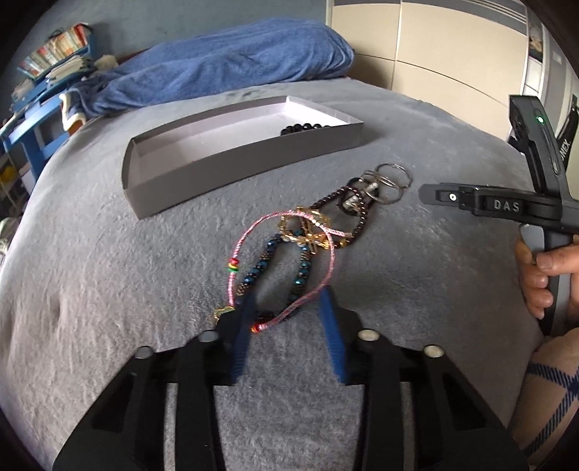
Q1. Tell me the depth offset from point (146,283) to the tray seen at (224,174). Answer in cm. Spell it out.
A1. Seven centimetres

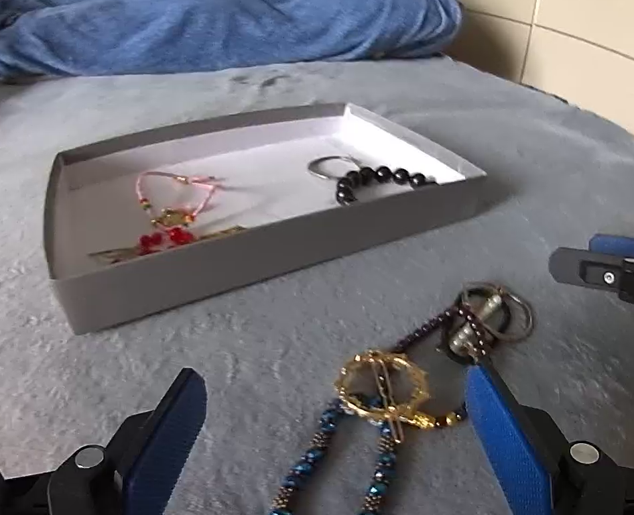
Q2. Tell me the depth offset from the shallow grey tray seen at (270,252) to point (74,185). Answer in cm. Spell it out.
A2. Nine centimetres

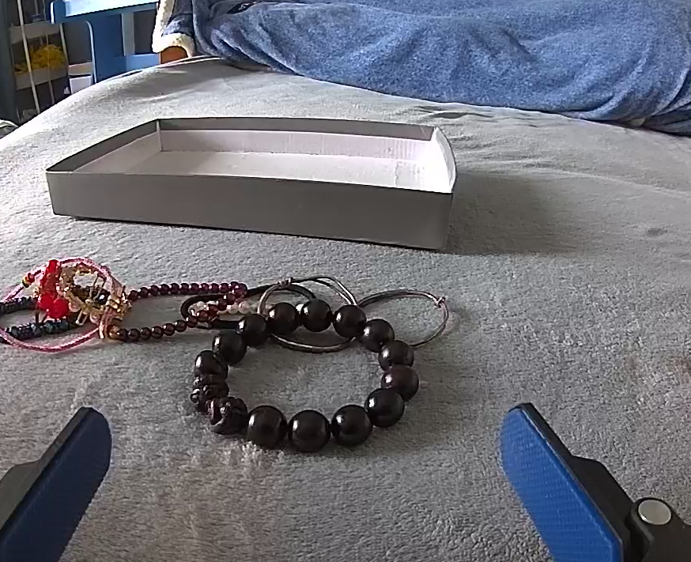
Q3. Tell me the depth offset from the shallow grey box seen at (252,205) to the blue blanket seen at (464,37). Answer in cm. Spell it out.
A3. Sixty-three centimetres

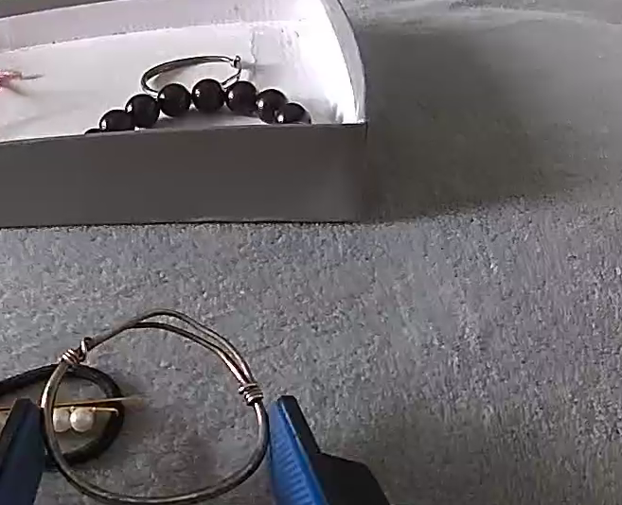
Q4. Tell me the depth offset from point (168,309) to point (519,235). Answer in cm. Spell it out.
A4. Three centimetres

